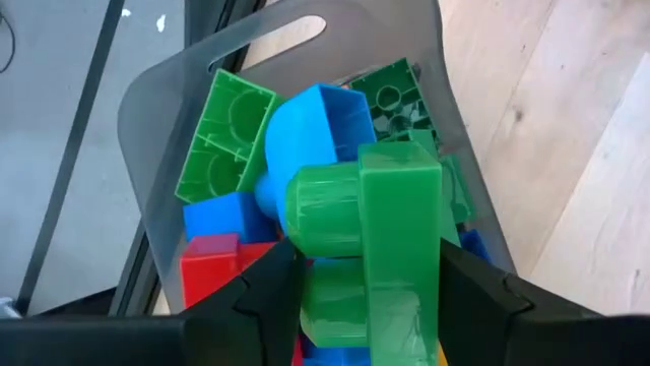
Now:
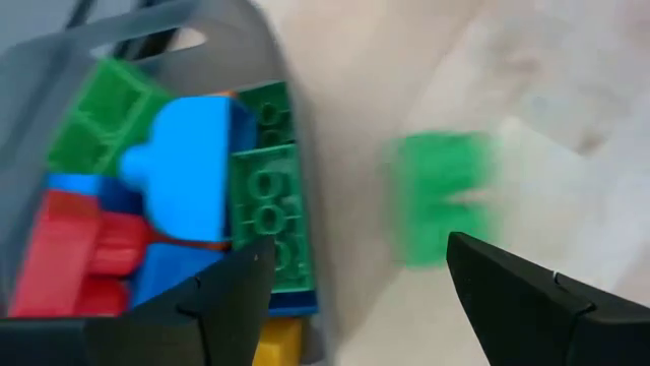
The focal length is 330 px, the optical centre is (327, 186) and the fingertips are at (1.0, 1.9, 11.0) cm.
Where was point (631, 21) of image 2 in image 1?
out of view
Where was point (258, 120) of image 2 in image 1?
[375, 106]
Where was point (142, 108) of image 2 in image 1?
[267, 114]
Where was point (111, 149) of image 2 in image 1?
[246, 165]
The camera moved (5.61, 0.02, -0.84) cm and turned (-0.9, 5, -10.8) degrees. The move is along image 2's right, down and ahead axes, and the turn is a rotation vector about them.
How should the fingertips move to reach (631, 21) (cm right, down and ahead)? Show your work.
Same point in image 1: out of view, so can't triangulate
Estimated depth ≈ 17.2 cm
Right of the camera ≈ 16.0 cm
Down from the camera ≈ -8.6 cm
From the fingertips = (right, down, depth) − fingertips = (16.0, -8.6, 17.2) − (1.0, 1.9, 11.0) = (15.0, -10.5, 6.2) cm
If I closed now, would that point be between the fingertips? no
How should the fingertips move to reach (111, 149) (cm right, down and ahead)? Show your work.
Same point in image 1: (246, 165)
Lens distortion: small
Corrected for the turn = (246, 165) rotated by (0.9, -5, 10.8) degrees = (221, 141)
Disparity in x = 221 − 111 = 110 px
Pixels from centre = 221 − 327 = -106 px
Depth = (focal length × move right − pixels from centre × move ahead) ÷ disparity = (330 × 5.61 − (-106) × (-0.84)) ÷ 110 = (1851.3 − 89.04) ÷ 110 = 1762.26 ÷ 110 = 16.0 cm
Right of the camera = (x − centre x) × depth ÷ focal length = (111 − 327) × 16.0 ÷ 330 = -10.5 cm
Down from the camera = (y − centre y) × depth ÷ focal length = (149 − 186) × 16.0 ÷ 330 = -1.8 cm
From the fingertips = (right, down, depth) − fingertips = (-10.5, -1.8, 16.0) − (1.0, 1.9, 11.0) = (-11.5, -3.7, 5.0) cm
If I closed now, would that point be between the fingertips? no
